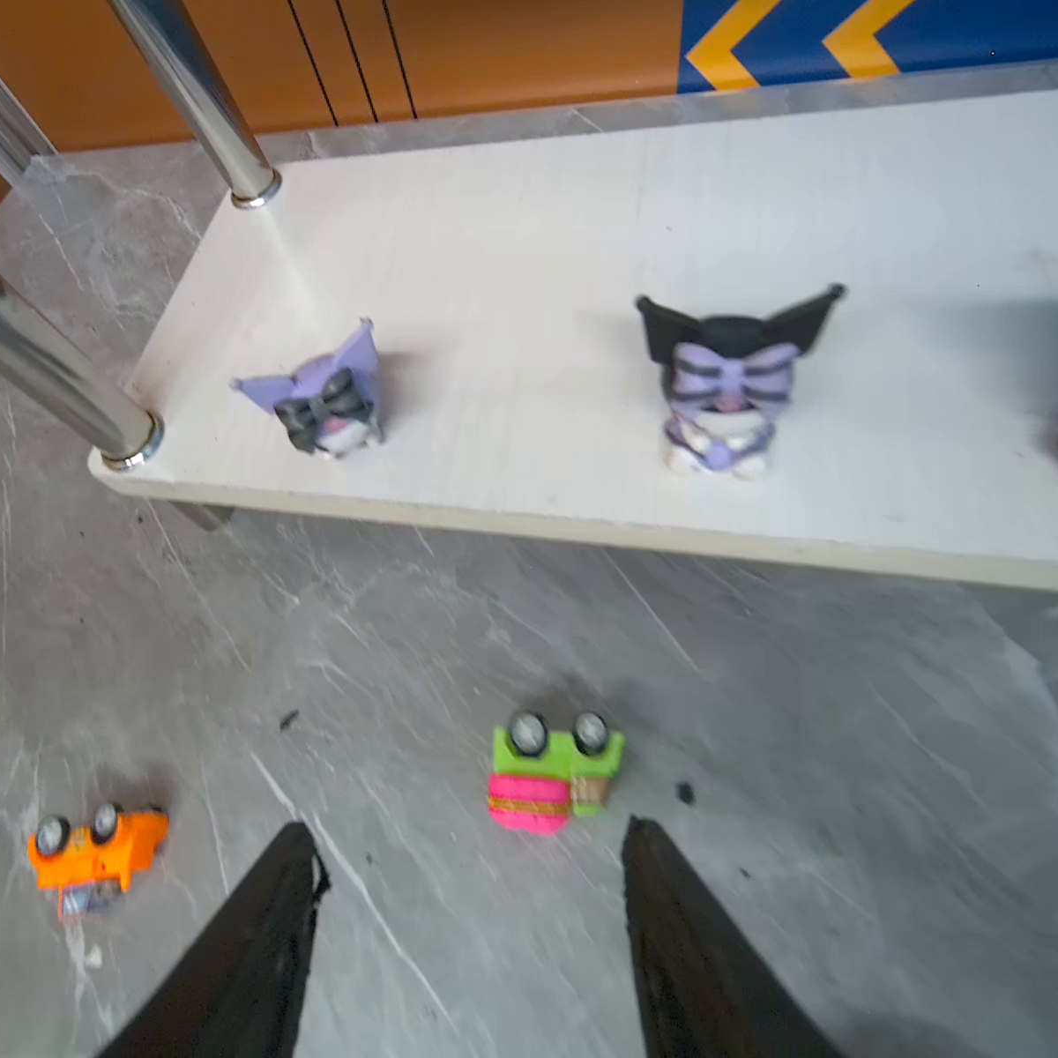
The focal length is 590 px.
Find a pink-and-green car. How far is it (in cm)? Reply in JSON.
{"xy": [553, 773], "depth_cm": 21.0}
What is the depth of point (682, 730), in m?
0.23
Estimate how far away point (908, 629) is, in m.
0.23
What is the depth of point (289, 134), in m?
0.48
